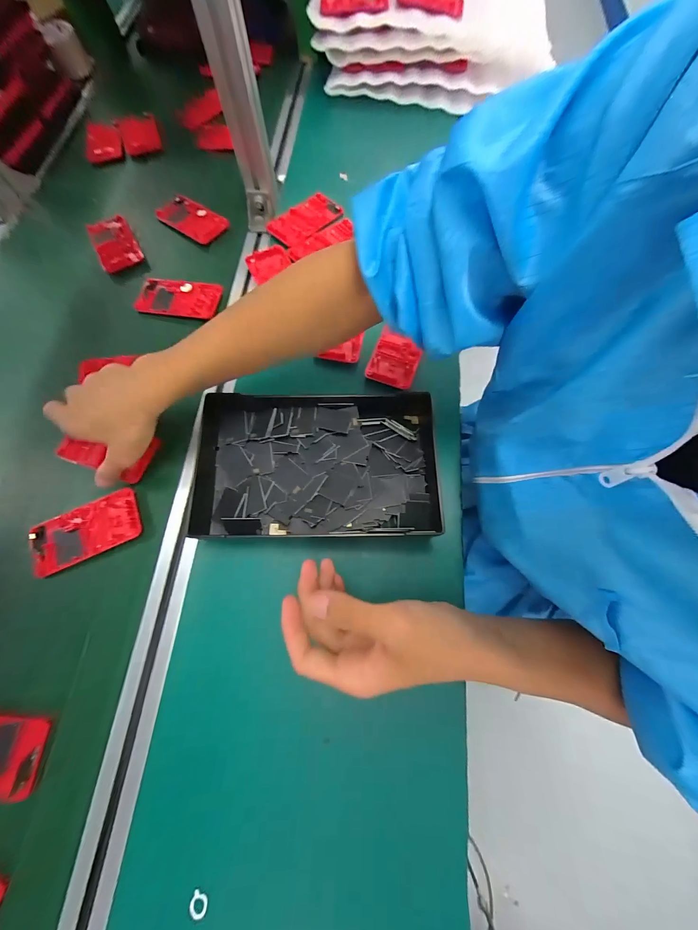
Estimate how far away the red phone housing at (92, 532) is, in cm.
37.0
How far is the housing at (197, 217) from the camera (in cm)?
52.8
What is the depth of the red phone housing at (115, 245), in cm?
51.2
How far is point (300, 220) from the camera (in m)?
0.51
